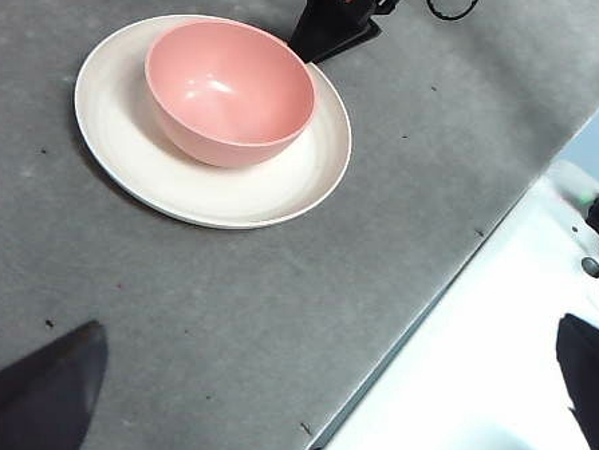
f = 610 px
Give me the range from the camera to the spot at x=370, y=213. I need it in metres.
0.475
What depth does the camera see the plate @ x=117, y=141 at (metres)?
0.427
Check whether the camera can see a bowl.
yes
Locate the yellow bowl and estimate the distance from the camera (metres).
not found
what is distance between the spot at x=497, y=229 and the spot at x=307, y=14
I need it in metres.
0.244
